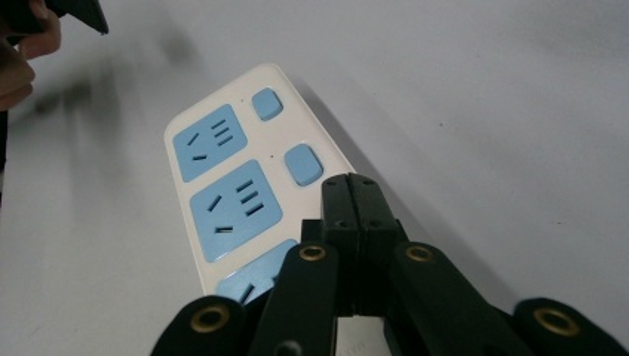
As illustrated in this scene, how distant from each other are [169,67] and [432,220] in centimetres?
23.0

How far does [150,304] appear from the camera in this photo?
0.506 feet

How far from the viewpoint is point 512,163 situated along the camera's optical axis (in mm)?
132

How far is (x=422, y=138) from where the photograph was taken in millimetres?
151

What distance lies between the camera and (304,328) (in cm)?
5.0

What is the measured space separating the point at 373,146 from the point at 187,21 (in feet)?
0.74

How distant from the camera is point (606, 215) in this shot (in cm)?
11.3

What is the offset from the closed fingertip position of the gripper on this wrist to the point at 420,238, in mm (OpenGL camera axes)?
(34, -18, -17)

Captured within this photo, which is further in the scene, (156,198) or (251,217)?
(156,198)

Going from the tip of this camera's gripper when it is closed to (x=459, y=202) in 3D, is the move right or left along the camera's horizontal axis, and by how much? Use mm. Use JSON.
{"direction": "right", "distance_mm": 51}

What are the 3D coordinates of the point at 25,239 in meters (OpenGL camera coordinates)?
(-0.186, -0.040, -0.207)

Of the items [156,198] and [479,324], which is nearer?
[479,324]

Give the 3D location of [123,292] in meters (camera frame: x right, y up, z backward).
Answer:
(-0.097, -0.059, -0.163)

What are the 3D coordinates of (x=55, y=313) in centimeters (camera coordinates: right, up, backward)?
(-13.7, -7.2, -17.0)

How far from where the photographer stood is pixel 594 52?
0.14 m

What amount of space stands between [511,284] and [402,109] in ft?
0.30

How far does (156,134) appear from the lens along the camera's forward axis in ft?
0.71

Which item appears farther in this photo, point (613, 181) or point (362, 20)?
point (362, 20)

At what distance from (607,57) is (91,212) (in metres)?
0.28

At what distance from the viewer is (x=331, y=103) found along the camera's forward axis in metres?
0.18

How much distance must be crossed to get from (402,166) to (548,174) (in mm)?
56

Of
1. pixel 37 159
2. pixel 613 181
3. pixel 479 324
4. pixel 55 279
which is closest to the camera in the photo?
pixel 479 324

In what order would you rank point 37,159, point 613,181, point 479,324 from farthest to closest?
point 37,159, point 613,181, point 479,324

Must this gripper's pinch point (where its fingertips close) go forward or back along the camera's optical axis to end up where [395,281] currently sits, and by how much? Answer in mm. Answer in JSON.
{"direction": "back", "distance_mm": 45}

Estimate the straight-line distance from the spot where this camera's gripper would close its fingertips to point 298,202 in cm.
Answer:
1.7

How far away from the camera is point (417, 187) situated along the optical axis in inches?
5.54

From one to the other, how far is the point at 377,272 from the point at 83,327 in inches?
6.46
